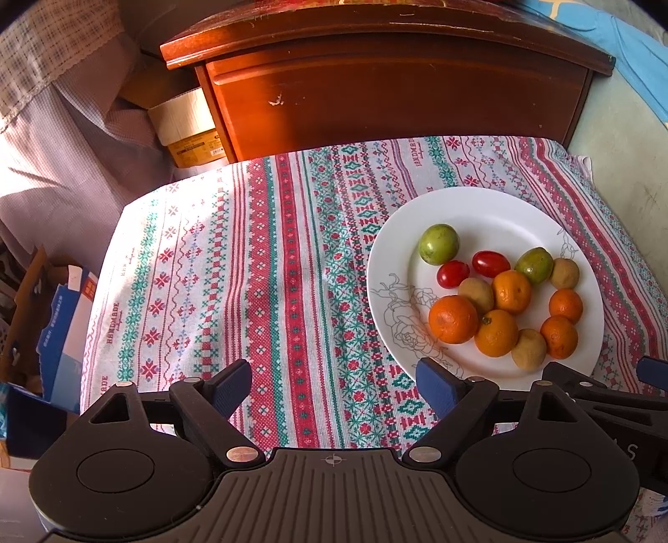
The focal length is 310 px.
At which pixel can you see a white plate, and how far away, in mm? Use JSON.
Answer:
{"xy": [493, 209], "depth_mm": 255}

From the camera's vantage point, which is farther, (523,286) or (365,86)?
(365,86)

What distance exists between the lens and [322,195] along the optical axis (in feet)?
0.940

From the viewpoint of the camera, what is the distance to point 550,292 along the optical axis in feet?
0.687

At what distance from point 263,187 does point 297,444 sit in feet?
0.784

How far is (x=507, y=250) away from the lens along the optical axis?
0.238 meters

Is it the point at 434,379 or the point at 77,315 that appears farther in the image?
the point at 77,315

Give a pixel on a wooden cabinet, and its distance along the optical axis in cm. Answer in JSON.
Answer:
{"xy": [397, 84], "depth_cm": 26.0}

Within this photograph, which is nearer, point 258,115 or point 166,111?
point 258,115

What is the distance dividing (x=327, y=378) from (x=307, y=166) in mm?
210

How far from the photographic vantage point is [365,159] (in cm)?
30.3

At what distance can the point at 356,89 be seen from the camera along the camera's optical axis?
0.265 meters

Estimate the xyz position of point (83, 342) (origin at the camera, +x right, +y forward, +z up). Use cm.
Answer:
(-41.0, 37.9, -8.7)

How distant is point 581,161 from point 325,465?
0.460 m

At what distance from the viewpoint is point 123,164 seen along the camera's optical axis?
1.249 feet

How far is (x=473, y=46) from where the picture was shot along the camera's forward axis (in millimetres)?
213

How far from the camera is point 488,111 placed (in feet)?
0.928

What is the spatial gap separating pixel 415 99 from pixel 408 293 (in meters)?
0.211

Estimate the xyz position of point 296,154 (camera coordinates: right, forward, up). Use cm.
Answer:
(-4.0, 29.7, 13.7)
